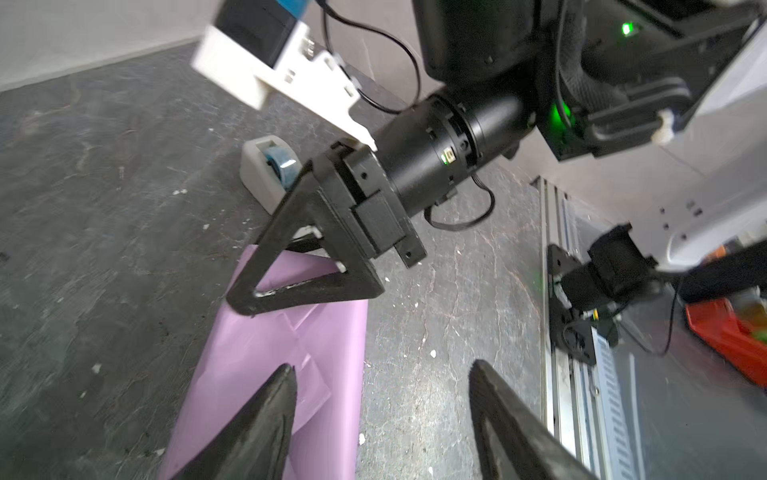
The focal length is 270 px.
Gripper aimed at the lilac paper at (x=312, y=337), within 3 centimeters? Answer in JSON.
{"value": false}
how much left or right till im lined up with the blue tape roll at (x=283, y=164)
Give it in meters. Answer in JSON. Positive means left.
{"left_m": 0.109}
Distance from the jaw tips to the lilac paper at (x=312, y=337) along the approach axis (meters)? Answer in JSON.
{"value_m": 0.044}
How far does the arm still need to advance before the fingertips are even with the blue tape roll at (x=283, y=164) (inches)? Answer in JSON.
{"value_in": 9.6}
